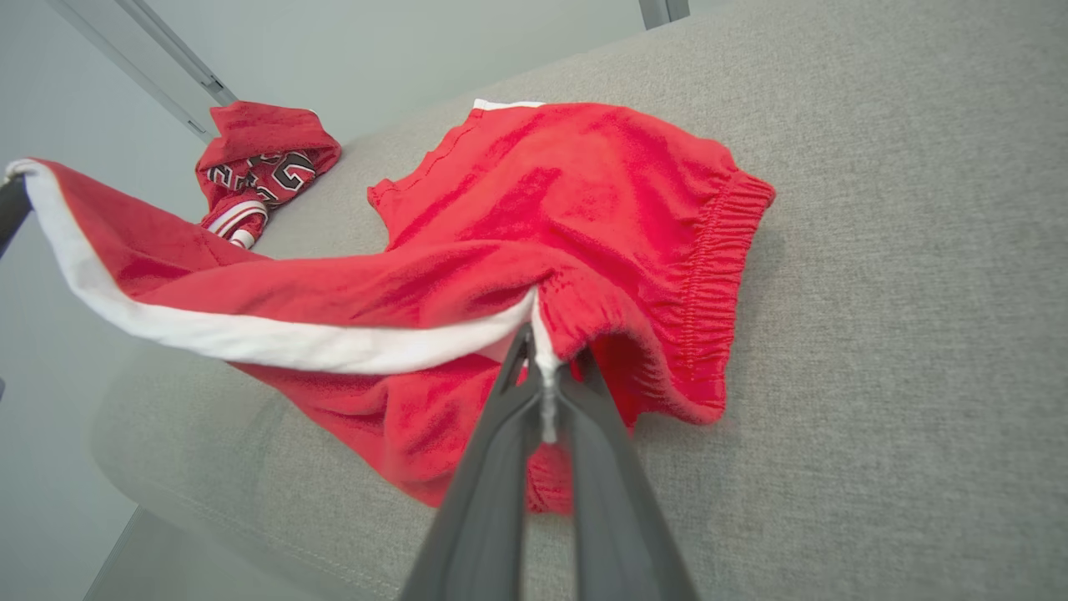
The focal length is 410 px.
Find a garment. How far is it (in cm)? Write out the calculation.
Pixel: (272, 148)
Edge pixels: (208, 200), (299, 109)
Size in pixels = sqrt((299 - 208)^2 + (200 - 109)^2) = 129 px
Actual size ≈ 14.5 cm
Distance = focal length * actual size / size in pixels = 410 * 14.5 / 129 = 46.1 cm
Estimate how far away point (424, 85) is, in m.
0.787
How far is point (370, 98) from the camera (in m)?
0.846
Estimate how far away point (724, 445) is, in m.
0.143
